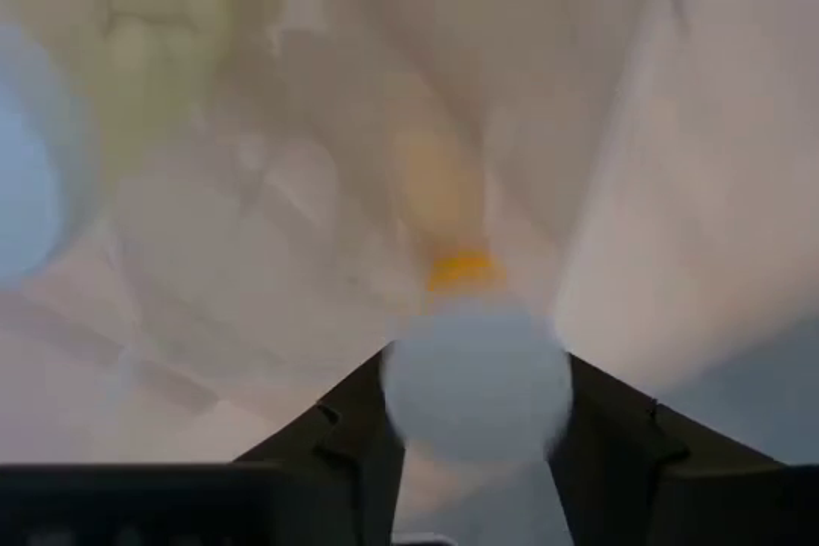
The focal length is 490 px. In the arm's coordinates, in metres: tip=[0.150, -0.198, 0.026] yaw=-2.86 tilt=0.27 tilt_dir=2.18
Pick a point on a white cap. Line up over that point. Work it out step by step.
White cap: at (476, 378)
Spot straight below the gripper: (457, 270)
Error right in the picture ≈ -0.007 m (as if seen from straight overhead; perspective puts the point's pixel right of the landing spot)
Error up in the picture ≈ 0.024 m (as if seen from straight overhead; perspective puts the point's pixel below the landing spot)
Picture right, in the arm's axes = (cos(yaw), sin(yaw)) = (cos(-2.86), sin(-2.86)) = (-0.961, -0.278)
Picture up, in the arm's axes = (-sin(yaw), cos(yaw)) = (0.278, -0.961)
Move = error right × picture right + error up × picture up = -0.007 × (-0.961, -0.278) + 0.024 × (0.278, -0.961) = (0.013, -0.021) m
Target = tip + move = (0.150, -0.198) + (0.013, -0.021) = (0.163, -0.219) m
Length of the move = √(0.013² + (-0.021)²) = 0.025 m
Lined up before moving (within 0.02 m)? 0.025 ≥ 0.02, so no
